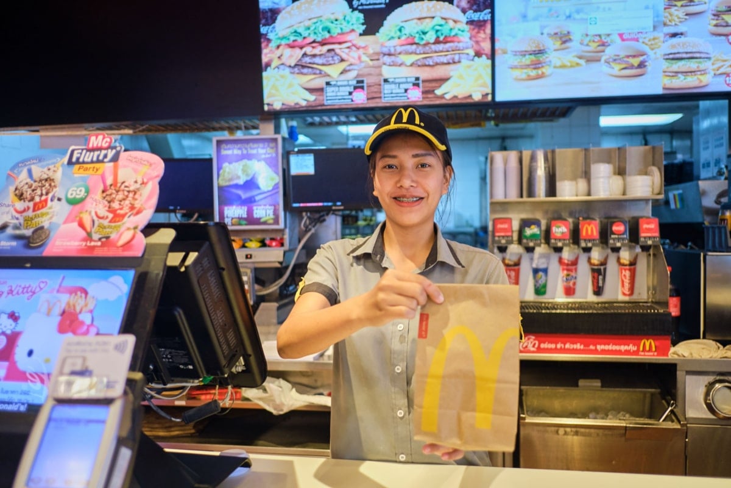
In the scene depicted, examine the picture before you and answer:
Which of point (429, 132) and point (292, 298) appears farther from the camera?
point (292, 298)

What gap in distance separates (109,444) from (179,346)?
14.2 inches

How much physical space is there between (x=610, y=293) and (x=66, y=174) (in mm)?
2878

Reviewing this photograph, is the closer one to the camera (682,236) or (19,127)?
(19,127)

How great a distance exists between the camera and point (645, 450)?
95.7 inches

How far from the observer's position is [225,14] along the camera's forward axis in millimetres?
3254

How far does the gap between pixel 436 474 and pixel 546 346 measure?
1.85 meters

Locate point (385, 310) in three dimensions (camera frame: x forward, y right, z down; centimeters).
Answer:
(88, 4, 12)

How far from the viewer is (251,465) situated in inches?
42.3

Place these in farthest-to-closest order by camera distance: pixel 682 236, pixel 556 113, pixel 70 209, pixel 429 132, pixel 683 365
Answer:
pixel 682 236 → pixel 556 113 → pixel 683 365 → pixel 429 132 → pixel 70 209

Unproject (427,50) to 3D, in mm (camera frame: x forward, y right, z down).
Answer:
(3057, 400, -1236)

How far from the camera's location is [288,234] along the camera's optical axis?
330cm

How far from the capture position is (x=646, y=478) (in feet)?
3.26

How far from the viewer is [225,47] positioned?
10.7 ft

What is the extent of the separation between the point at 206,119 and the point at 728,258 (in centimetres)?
335

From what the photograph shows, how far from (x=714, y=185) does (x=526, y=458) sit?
8.82 ft

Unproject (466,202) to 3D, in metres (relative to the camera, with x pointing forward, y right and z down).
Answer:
(11.12, 2.35, -0.97)

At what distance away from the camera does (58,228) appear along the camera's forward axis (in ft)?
2.60

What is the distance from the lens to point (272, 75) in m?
3.22

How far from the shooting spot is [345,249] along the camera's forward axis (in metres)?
1.50

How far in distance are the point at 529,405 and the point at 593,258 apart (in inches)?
36.9

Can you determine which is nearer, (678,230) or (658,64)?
(658,64)

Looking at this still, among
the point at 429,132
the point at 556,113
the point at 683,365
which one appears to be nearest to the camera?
the point at 429,132
